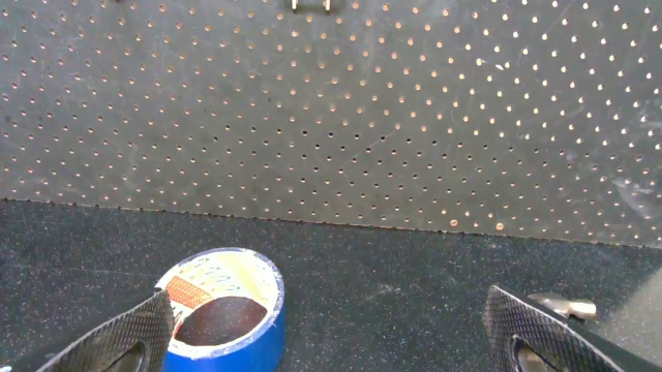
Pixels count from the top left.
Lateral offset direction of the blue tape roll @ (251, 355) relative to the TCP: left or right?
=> left
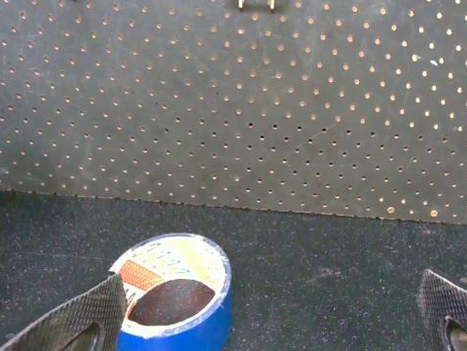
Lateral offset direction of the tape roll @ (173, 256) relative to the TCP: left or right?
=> left
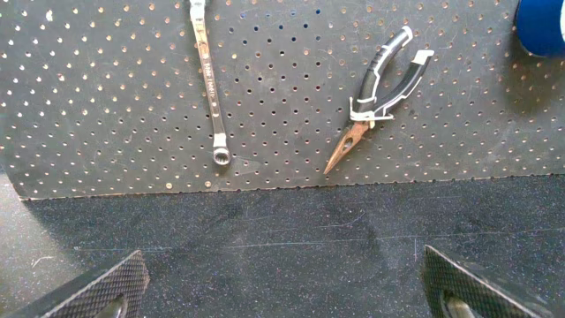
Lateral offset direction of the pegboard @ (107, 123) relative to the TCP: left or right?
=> left
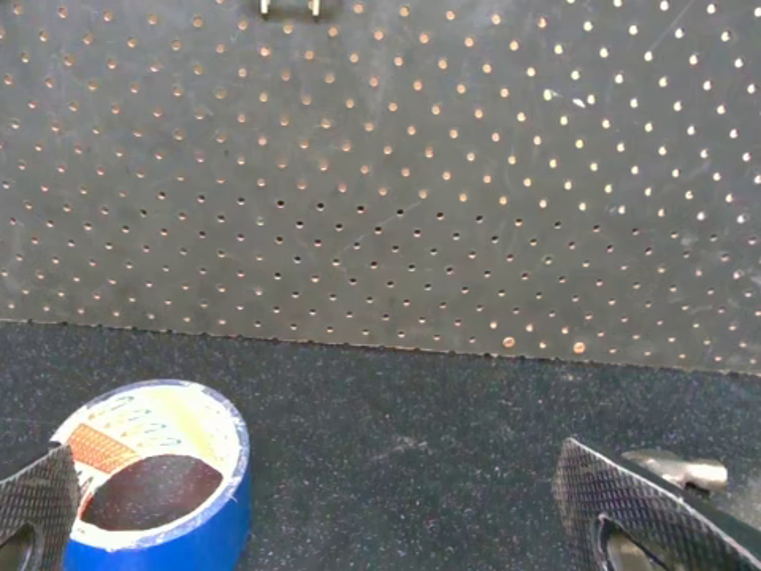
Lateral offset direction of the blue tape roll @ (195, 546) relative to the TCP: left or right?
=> left
